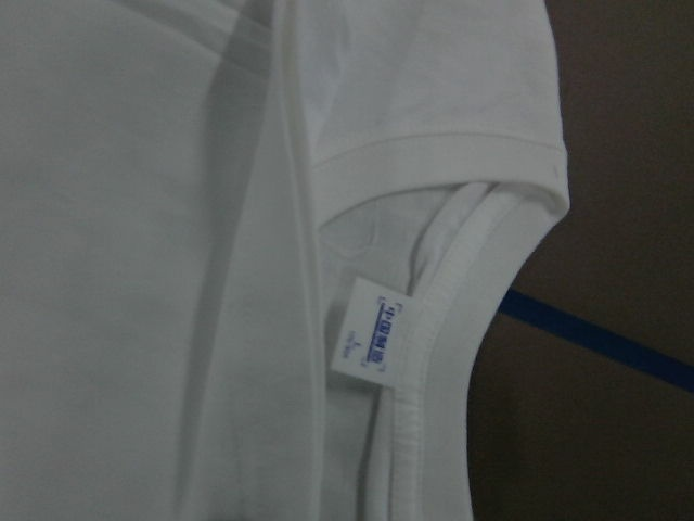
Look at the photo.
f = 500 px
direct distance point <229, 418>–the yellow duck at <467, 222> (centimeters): Not in frame
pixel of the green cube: Green cube not found
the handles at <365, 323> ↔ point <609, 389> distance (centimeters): Not in the image
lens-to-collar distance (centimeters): 17.3
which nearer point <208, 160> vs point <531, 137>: point <208, 160>
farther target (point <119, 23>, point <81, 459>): point <119, 23>
